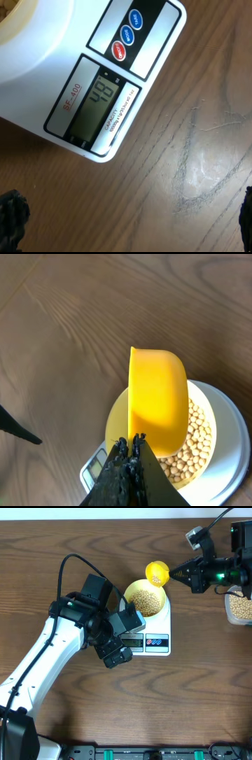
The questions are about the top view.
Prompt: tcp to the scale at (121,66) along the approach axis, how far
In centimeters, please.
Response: 11.8 centimeters

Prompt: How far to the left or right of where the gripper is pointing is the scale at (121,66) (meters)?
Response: left by 0.011 meters

